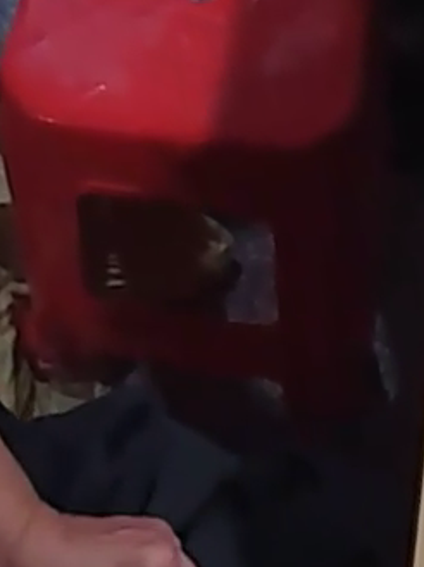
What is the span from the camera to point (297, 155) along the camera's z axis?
780mm

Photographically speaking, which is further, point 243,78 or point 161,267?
point 161,267

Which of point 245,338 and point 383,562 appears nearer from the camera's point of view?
point 383,562

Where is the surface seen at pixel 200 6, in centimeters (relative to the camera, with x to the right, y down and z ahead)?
(-0.9, -22.9, 81.9)

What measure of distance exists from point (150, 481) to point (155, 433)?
2.6 cm

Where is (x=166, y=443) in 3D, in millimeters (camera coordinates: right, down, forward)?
(-25, 87, 555)

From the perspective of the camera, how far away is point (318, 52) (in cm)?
77.6

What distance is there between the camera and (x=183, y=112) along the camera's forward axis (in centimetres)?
78.5

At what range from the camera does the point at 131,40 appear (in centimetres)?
81.9

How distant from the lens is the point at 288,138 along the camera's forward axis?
2.509 feet

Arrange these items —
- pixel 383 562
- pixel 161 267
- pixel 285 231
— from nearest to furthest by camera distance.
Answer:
pixel 383 562 < pixel 285 231 < pixel 161 267

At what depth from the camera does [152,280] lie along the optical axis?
3.934 ft

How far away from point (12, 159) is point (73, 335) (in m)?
0.293

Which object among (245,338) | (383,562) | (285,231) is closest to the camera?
(383,562)

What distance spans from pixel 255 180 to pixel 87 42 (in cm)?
17.9

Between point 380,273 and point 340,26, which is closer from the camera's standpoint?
point 340,26

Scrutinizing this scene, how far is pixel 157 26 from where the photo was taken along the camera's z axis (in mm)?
823

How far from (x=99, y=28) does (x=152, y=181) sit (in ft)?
0.440

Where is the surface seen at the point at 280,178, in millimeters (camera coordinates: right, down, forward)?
(55, -86, 808)

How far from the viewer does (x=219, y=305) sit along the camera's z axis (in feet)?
3.987

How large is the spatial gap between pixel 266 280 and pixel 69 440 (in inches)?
29.51

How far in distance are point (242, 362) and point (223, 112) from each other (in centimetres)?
35.0

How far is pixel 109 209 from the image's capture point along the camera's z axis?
117.3 cm
